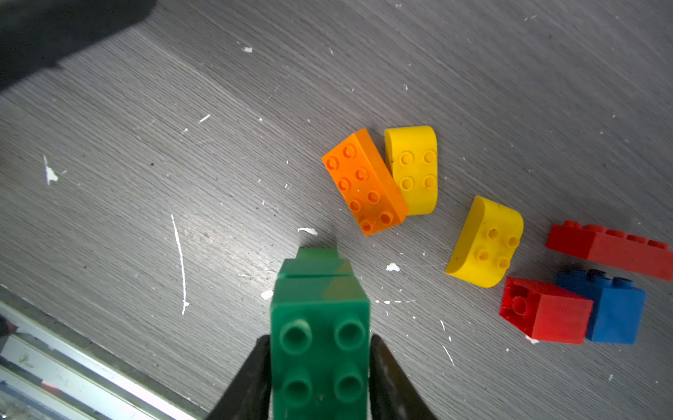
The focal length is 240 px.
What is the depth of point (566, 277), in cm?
18.6
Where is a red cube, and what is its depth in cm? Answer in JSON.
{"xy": [550, 312], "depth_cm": 16.5}
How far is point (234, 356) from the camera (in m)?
0.202
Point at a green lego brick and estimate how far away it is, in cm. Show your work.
Location: (319, 307)
Endpoints: (271, 347), (368, 347)
Span in the image = 368 - 271 = 97 px
Physical span ≈ 3.2 cm
Depth = focal length * physical span / span in the image = 240 * 3.2 / 97 = 7.9 cm
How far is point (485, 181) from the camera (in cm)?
18.6
